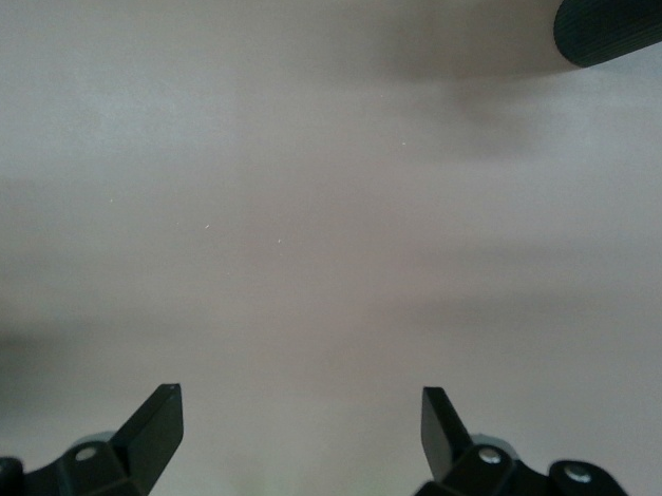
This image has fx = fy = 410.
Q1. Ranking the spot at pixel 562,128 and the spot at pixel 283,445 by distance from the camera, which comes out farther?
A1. The spot at pixel 283,445.

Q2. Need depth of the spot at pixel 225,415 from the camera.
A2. 61 cm.

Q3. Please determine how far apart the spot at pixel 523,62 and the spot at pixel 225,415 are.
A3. 64 cm.

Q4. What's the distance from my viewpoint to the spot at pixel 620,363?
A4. 60 cm.

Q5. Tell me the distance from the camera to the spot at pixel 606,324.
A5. 58 cm.

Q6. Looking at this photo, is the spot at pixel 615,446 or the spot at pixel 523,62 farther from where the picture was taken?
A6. The spot at pixel 615,446.

